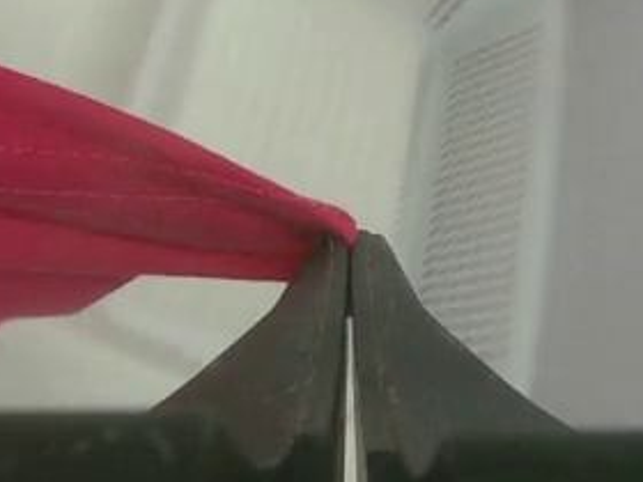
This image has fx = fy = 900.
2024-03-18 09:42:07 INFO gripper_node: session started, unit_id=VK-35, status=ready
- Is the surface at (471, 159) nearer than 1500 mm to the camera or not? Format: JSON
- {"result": true}
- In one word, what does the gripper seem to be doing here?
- Grasping
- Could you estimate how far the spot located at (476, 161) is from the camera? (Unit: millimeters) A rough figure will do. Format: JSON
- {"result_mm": 660}
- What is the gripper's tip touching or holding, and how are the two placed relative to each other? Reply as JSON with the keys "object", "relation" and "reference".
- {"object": "red cloth", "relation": "held between", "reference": "gripper fingers"}
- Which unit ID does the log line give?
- The log line gives the unit ID as VK-35.
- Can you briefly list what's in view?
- Red stitched fabric, dark gripper fingers, a pale ridged panel, whitish surfaces
